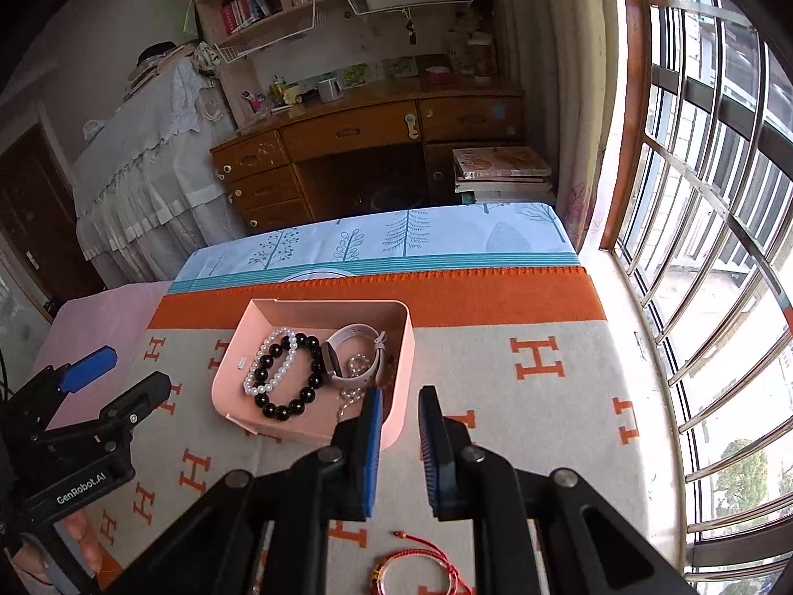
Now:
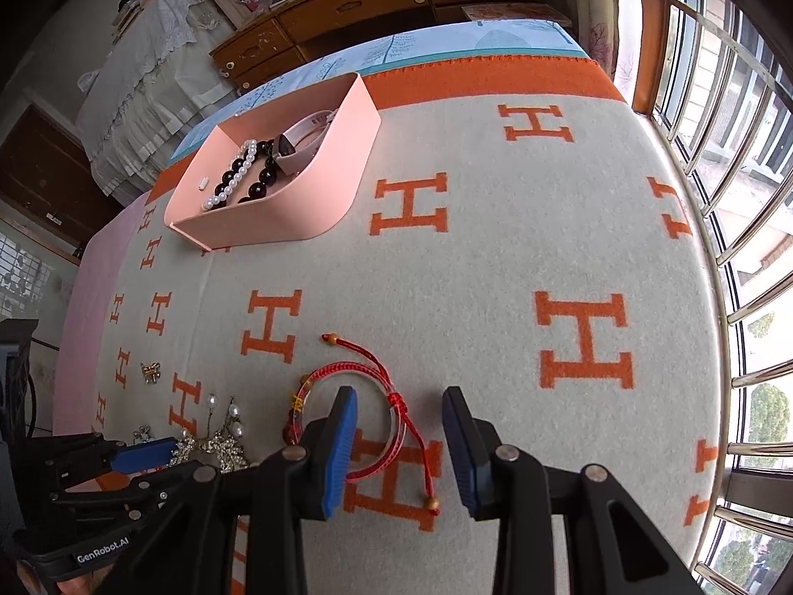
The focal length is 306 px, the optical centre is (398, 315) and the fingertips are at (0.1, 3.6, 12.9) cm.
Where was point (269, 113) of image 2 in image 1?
[311, 309]
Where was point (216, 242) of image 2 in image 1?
[264, 431]
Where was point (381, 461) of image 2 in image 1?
out of view
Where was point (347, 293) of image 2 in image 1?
[408, 504]
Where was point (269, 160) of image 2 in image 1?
[316, 365]
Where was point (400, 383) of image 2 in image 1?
[452, 559]
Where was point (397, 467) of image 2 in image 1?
out of view
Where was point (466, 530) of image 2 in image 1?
out of view
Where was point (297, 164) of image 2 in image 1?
[350, 386]
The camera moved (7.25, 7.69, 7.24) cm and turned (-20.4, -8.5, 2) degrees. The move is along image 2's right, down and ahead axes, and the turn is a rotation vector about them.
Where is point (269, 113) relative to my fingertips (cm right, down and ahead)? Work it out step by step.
Match in image 1: (311, 309)
Lens distortion: too large to triangulate
Depth ≈ 21.6 cm
Right of the camera ≈ -11.8 cm
Down from the camera ≈ -18.5 cm
Offset = (right, down, depth) − fingertips = (-11.8, -18.5, 21.6) − (0.1, 3.6, 12.9) = (-11.9, -22.1, 8.7) cm
Is that point where the fingertips would close? no
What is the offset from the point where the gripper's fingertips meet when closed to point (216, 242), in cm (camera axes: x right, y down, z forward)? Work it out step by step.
Match in image 1: (264, 431)
Lens distortion: too large to triangulate
Depth ≈ 21.5 cm
Right of the camera ≈ -15.0 cm
Down from the camera ≈ -6.0 cm
Offset = (right, down, depth) − fingertips = (-15.0, -6.0, 21.5) − (0.1, 3.6, 12.9) = (-15.1, -9.6, 8.6) cm
Is that point where the fingertips would close? no
